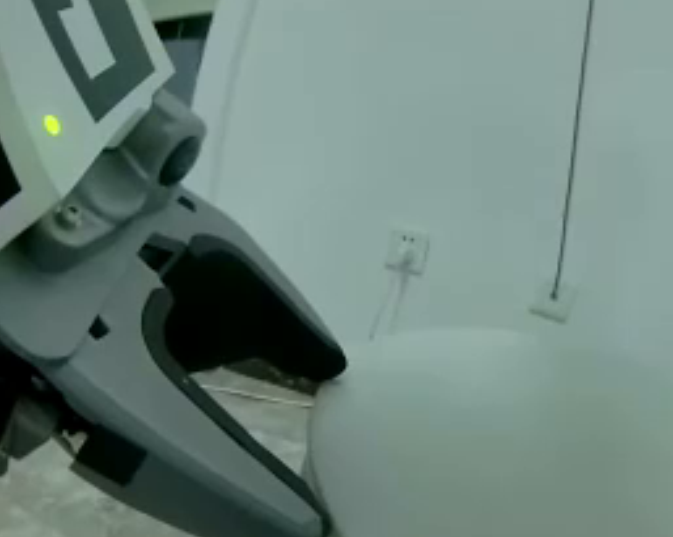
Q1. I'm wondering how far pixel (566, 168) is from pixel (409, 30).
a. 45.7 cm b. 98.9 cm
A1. a

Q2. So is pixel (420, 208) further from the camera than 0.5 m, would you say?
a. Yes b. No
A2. a

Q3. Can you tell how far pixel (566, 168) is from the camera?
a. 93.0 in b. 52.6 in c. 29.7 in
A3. c

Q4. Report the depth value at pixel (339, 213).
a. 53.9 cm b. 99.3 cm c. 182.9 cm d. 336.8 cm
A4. b

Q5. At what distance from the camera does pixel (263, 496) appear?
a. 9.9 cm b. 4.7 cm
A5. a

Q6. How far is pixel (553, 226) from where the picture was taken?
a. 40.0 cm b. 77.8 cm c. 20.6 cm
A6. b

